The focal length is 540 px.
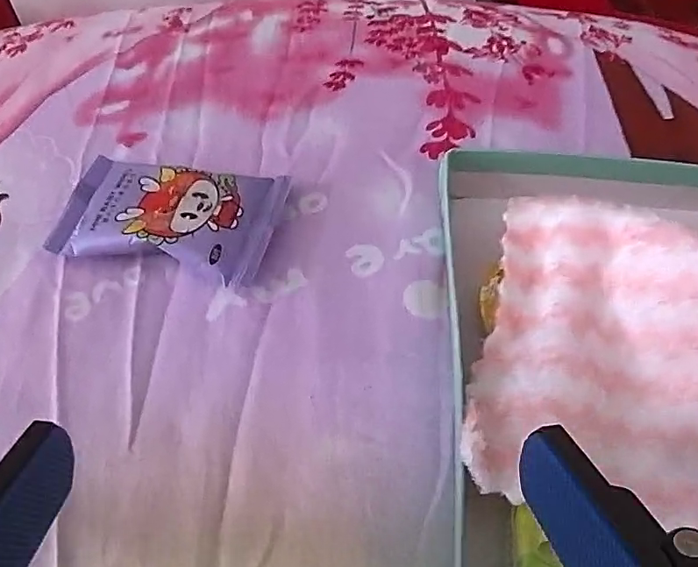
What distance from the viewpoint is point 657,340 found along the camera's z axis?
0.159m

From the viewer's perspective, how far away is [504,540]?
0.166 metres

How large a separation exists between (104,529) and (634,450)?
0.181 meters

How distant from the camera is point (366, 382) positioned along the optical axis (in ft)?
0.653

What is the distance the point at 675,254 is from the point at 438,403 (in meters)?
0.100

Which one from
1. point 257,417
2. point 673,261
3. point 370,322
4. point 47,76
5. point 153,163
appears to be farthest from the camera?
point 47,76

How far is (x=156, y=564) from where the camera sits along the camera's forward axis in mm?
160

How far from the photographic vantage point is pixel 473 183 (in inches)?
9.38

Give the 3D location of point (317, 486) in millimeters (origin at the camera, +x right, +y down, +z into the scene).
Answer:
(-10, 70, 178)

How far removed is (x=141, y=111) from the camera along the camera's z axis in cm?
28.3

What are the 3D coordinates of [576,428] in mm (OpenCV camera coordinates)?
(70, 44, 151)

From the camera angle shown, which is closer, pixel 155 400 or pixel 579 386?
pixel 579 386

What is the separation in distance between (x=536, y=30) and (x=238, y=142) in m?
0.222

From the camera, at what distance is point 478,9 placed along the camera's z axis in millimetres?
344

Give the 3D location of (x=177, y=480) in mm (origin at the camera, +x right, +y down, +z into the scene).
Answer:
(-60, 71, 177)

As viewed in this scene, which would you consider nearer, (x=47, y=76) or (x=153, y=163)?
(x=153, y=163)

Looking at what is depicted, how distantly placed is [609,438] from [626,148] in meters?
0.187

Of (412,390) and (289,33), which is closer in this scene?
(412,390)

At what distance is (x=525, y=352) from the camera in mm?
172

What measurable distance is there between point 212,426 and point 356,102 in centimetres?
18.8

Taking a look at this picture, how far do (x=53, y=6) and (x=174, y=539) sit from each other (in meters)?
0.435

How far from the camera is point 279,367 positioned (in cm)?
20.2

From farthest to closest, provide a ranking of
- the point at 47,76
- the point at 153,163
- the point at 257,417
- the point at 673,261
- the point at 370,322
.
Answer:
1. the point at 47,76
2. the point at 153,163
3. the point at 370,322
4. the point at 257,417
5. the point at 673,261
